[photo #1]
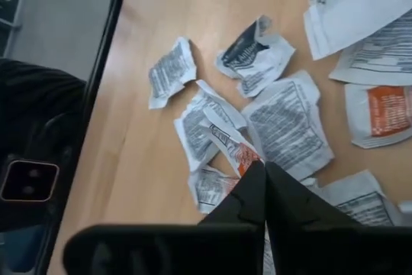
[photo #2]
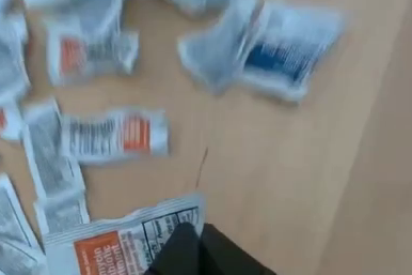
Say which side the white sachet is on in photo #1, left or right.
right
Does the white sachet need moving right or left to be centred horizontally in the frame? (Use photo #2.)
right
